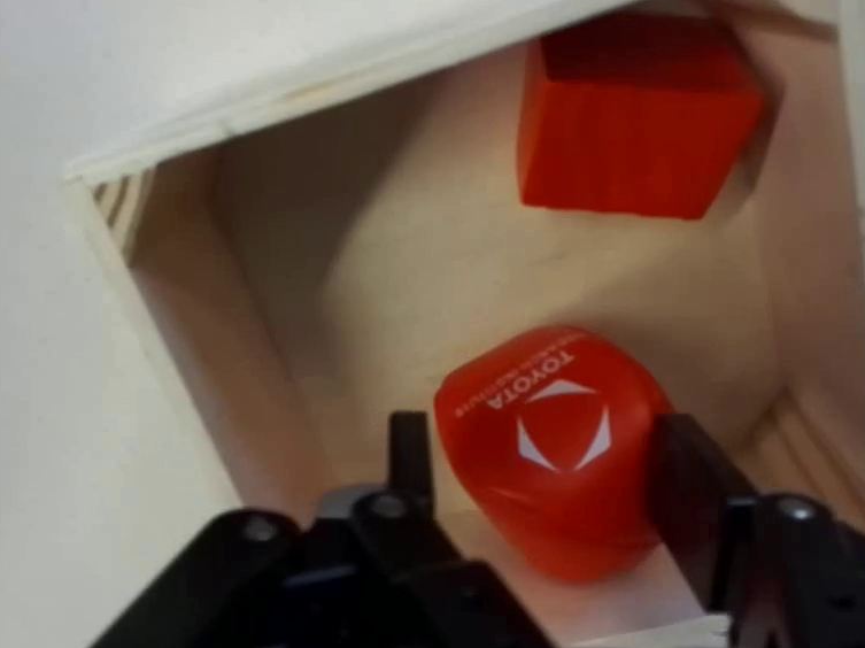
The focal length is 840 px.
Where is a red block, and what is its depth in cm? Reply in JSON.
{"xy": [638, 137], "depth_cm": 16.0}
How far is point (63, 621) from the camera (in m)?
0.273
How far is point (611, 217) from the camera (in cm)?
20.2
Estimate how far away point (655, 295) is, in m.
0.210
